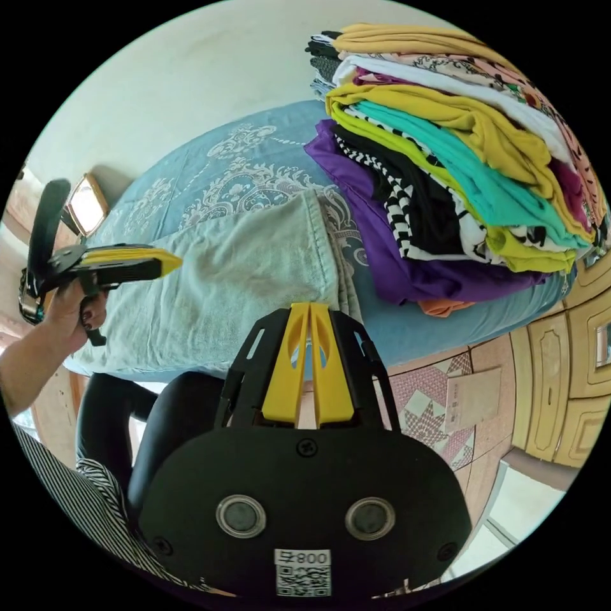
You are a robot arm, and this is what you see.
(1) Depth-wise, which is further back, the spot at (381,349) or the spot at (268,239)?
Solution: the spot at (268,239)
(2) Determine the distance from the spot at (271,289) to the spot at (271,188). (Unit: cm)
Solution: 24 centimetres
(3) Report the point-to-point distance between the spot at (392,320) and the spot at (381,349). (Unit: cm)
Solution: 4 centimetres
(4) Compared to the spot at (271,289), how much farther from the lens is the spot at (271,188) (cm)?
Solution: 8 centimetres
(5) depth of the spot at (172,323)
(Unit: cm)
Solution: 26 centimetres
